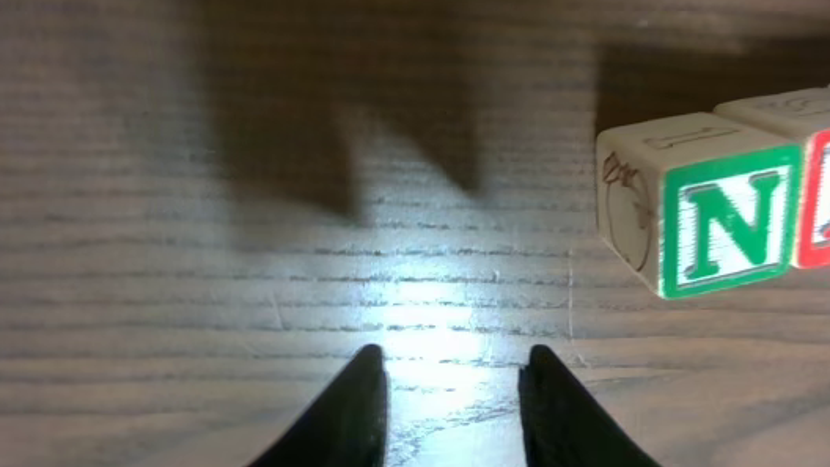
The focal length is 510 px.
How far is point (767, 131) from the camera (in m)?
0.10
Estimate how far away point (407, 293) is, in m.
0.13
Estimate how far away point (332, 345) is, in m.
0.13
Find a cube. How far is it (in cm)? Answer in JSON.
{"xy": [700, 175], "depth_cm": 9.5}
